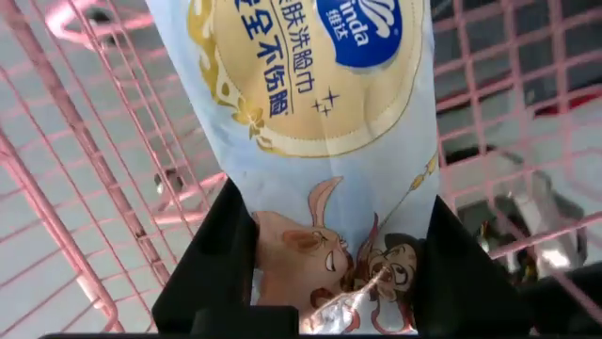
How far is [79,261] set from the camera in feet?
0.830
